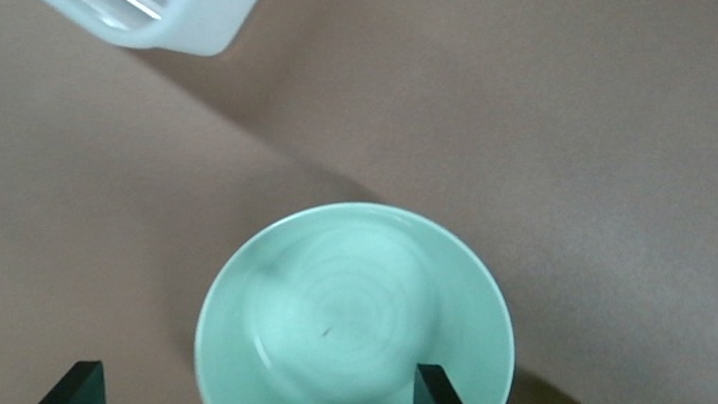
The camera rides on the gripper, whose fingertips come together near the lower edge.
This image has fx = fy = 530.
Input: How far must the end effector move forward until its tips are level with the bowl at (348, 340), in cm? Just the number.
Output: 7.8
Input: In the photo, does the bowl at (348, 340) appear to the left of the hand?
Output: No
